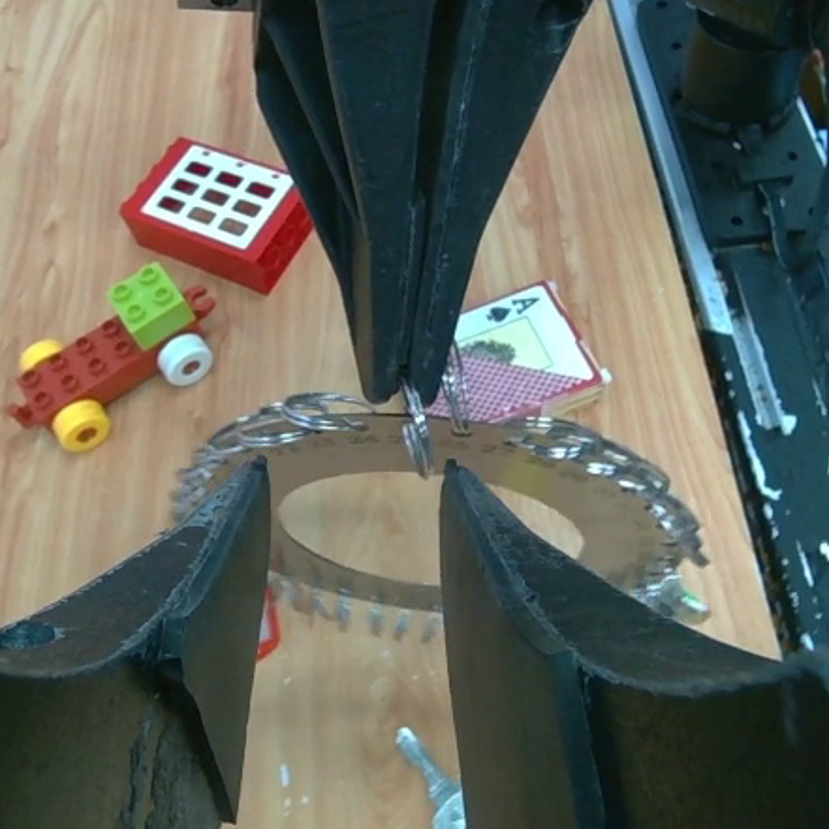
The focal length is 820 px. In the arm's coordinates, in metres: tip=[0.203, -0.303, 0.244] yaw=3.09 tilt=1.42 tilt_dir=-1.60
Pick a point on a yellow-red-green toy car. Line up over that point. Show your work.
Yellow-red-green toy car: pixel (109, 356)
Spot straight below the gripper: (459, 692)
Gap right in the image ≈ -0.169 m
Gap up in the image ≈ 0.165 m
Image right, in the arm's axes = (cos(yaw), sin(yaw)) = (cos(3.09), sin(3.09)) = (-0.999, 0.052)
Image up, in the arm's axes = (-sin(yaw), cos(yaw)) = (-0.052, -0.999)
Move = gap right × image right + gap up × image up = -0.169 × (-0.999, 0.052) + 0.165 × (-0.052, -0.999) = (0.160, -0.174) m
Target = tip + move = (0.203, -0.303) + (0.160, -0.174) = (0.363, -0.477) m
Length of the move = √(0.160² + (-0.174)²) = 0.236 m
Lined up to begin with (within 0.02 m)? 0.236 ≥ 0.02, so no
